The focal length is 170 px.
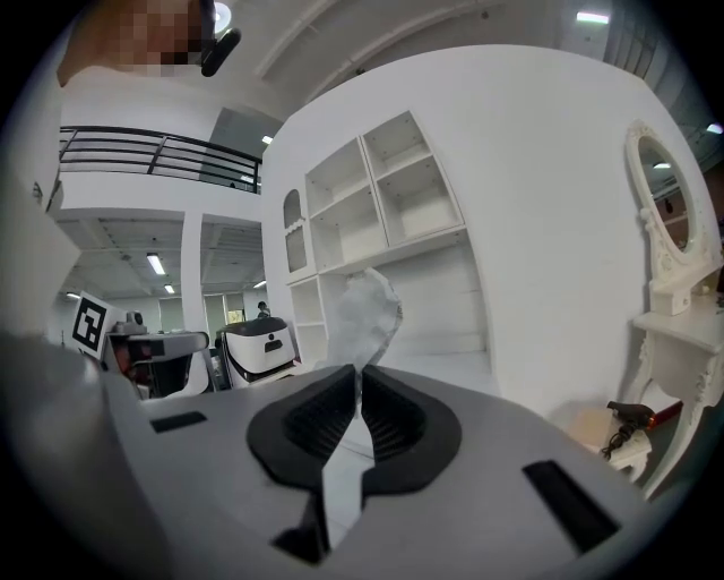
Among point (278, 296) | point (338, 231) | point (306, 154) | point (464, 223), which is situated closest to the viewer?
point (464, 223)

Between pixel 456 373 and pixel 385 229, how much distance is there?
2.029 ft

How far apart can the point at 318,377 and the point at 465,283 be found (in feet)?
2.667

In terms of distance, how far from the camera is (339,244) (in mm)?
1070

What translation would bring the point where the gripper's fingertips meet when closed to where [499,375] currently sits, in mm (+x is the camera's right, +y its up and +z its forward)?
(489, -266, 351)

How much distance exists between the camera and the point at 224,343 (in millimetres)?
1157

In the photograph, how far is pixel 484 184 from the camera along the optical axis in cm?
51.0

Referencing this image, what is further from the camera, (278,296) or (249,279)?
(249,279)

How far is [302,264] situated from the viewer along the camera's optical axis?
91.7 centimetres

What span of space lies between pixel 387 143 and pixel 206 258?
423.4 cm

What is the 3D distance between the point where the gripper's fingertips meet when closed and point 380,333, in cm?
2.9

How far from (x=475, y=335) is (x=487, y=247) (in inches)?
16.20

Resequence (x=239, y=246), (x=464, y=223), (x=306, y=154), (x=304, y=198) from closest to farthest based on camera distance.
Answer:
(x=464, y=223), (x=304, y=198), (x=306, y=154), (x=239, y=246)

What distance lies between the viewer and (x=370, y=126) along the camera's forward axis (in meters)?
0.911

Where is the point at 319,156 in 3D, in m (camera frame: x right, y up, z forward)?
(-0.355, 1.083, 1.231)

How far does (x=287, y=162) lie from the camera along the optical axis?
5.207 feet

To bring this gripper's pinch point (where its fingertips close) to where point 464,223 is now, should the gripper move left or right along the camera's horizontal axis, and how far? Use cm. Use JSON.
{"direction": "right", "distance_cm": 35.0}

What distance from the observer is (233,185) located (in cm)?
200.4

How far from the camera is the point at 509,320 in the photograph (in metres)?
0.465

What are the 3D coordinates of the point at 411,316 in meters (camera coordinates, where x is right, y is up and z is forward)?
(0.267, -0.173, 0.883)

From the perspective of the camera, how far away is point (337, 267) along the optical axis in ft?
2.649

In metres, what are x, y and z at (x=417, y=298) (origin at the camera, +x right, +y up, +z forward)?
(0.295, -0.074, 0.859)

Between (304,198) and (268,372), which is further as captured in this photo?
(268,372)

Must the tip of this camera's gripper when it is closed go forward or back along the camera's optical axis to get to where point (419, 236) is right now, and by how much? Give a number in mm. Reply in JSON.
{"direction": "forward", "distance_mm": 482}

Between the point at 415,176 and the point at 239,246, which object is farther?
the point at 239,246

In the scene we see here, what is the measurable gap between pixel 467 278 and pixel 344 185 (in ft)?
3.094

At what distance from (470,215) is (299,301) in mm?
1006
